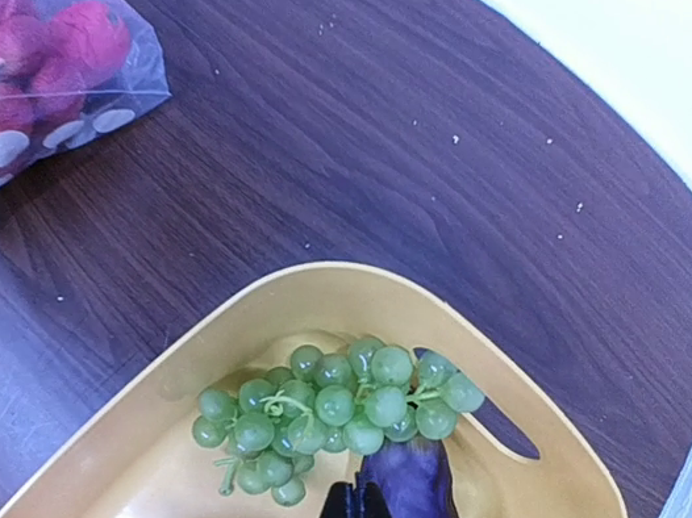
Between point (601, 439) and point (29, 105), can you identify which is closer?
point (29, 105)

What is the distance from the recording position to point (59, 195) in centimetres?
25.8

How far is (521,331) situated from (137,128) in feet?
0.976

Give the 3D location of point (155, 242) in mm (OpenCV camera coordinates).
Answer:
(-118, -10, 261)

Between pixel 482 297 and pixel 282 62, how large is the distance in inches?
8.70

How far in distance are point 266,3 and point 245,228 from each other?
0.199 m

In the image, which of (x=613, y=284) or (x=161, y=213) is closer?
(x=161, y=213)

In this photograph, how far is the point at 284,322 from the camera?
0.686ft

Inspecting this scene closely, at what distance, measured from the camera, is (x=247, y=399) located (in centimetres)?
20.3

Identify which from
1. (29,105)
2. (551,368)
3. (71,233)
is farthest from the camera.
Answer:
(551,368)

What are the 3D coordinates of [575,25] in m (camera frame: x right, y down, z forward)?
(0.218, -0.224, 0.347)

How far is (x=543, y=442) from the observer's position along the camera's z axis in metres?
0.170

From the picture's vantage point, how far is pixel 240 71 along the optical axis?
0.302 meters

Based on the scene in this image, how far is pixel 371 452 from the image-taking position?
0.617 ft

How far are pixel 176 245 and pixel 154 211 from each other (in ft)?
0.093

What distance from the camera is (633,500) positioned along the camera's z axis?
260 mm

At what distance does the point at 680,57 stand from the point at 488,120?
20.4 cm

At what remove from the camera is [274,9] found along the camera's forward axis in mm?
323

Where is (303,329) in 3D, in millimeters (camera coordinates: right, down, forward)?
(-23, 37, 234)

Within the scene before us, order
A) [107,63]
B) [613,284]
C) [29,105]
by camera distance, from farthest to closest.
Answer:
[613,284]
[107,63]
[29,105]

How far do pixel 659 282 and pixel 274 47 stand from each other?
36.6 centimetres

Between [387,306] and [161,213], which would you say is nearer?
[387,306]

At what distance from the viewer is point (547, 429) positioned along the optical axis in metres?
0.159
